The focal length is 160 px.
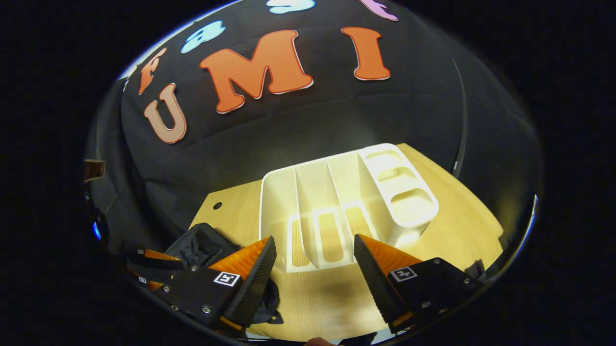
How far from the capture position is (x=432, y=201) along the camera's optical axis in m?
0.18

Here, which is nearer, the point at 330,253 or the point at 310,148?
the point at 330,253

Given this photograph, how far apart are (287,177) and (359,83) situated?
44.6 cm

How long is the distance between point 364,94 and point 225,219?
0.74 m

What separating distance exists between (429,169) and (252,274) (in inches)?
23.12

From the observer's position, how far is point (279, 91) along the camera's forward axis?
17.31 inches

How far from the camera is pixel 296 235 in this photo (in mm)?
386

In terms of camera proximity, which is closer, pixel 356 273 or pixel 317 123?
pixel 356 273

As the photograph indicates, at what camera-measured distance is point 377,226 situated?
1.015 feet

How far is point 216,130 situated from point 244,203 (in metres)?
0.35

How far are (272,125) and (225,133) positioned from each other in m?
0.19

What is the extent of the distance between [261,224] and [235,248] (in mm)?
182

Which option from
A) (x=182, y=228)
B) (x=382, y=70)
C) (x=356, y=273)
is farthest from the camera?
(x=182, y=228)

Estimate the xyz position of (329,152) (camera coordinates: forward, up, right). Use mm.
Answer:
(627, 114, 85)

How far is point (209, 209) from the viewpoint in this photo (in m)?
0.60

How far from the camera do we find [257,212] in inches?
19.72

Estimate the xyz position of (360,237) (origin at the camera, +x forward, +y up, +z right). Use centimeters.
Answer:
(12.8, -6.4, 4.7)

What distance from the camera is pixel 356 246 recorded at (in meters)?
0.13

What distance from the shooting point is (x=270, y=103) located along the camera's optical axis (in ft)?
1.53

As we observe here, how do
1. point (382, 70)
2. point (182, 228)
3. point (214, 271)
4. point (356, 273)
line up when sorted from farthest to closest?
point (182, 228)
point (382, 70)
point (356, 273)
point (214, 271)

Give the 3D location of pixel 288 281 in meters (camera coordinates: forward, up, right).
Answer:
(0.275, -0.271, -0.046)

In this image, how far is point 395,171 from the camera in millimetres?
262

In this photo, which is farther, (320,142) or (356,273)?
(320,142)
